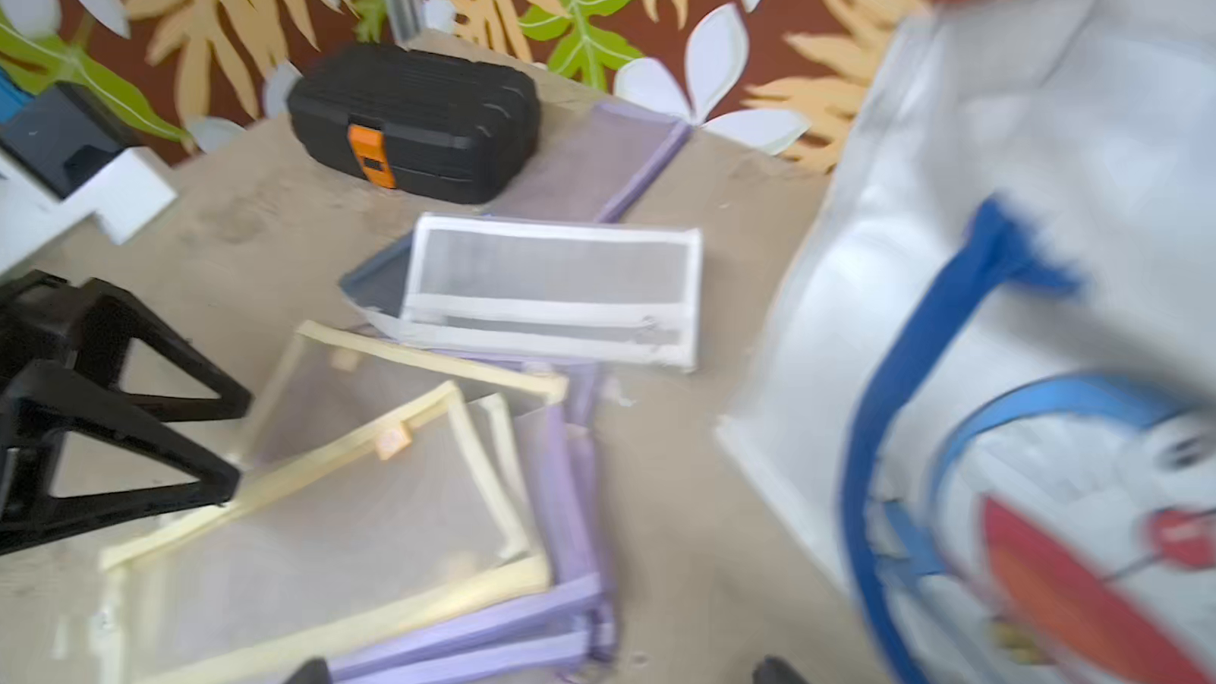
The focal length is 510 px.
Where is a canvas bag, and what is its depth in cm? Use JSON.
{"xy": [997, 428], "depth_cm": 18.4}
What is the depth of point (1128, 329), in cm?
12.7
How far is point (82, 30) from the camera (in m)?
0.51
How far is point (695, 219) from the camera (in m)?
0.47
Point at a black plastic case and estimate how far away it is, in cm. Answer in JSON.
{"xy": [451, 111], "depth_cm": 47.1}
